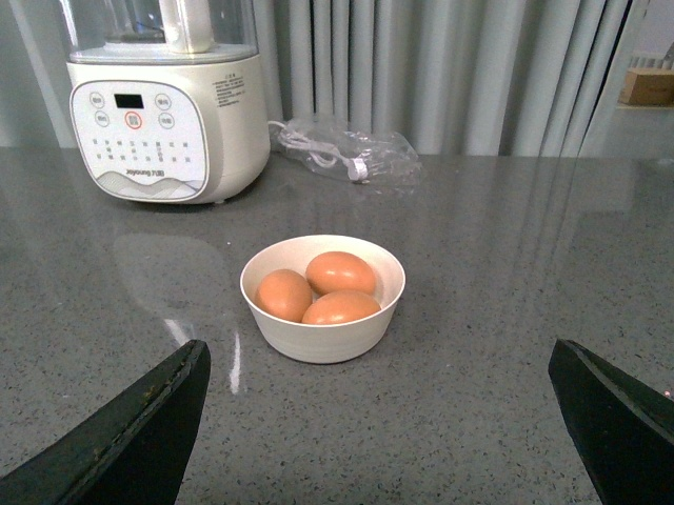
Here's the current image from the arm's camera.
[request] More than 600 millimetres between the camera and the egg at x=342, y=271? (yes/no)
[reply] no
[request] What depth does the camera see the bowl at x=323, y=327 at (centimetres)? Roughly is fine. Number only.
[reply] 25
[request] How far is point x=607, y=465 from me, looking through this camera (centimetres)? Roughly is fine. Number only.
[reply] 8
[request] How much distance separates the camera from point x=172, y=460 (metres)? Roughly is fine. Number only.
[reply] 0.09
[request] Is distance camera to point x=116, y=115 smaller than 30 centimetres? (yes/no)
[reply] no
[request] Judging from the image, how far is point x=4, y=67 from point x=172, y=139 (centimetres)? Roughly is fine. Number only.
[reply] 50
